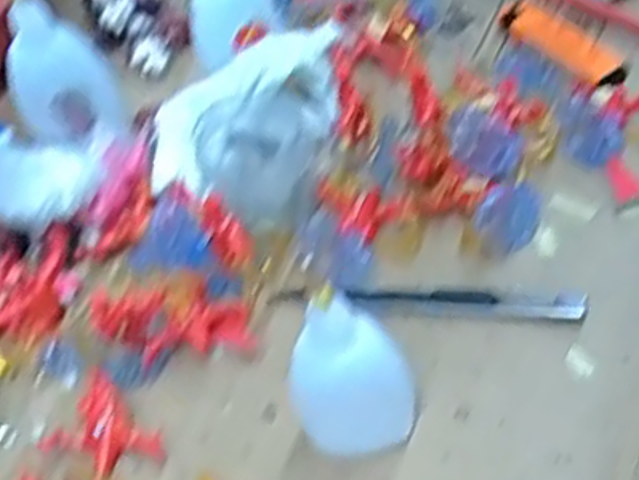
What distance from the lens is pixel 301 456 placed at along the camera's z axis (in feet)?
1.256

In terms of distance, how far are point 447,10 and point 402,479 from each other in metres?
0.304

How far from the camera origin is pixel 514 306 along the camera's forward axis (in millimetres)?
406

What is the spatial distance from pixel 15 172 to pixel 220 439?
0.157m

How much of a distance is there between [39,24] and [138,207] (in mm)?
94

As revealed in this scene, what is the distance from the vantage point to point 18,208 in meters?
0.452

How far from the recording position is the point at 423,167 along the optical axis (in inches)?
17.90

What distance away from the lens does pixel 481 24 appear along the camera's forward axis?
541mm

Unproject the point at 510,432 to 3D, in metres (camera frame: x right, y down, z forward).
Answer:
(0.076, 0.077, 0.369)

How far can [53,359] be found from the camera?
438 millimetres

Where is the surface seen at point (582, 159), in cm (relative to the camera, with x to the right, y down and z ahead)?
(12.7, -3.9, 45.4)

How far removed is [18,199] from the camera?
45.2 cm

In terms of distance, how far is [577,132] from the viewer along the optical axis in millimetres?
451

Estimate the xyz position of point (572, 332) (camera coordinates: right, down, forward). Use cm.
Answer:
(10.8, 3.9, 39.3)

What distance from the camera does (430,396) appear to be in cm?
38.5
